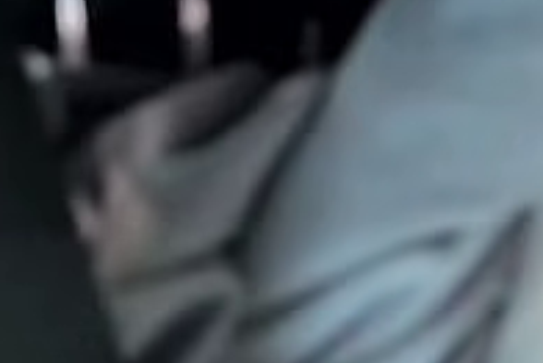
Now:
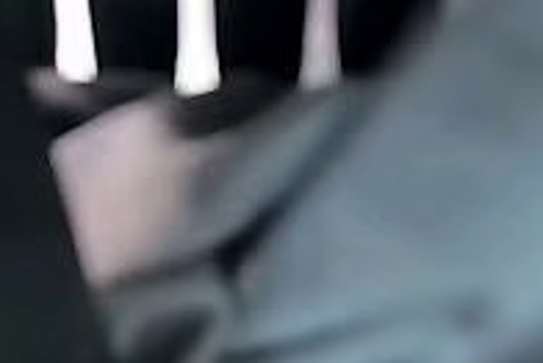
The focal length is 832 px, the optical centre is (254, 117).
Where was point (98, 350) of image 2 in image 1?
on the gripper
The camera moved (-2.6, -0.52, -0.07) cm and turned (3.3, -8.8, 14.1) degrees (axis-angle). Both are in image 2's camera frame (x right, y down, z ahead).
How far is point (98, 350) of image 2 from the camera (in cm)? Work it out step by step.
In image 1: it moves with the camera, so can't triangulate
Depth ≈ 9.1 cm
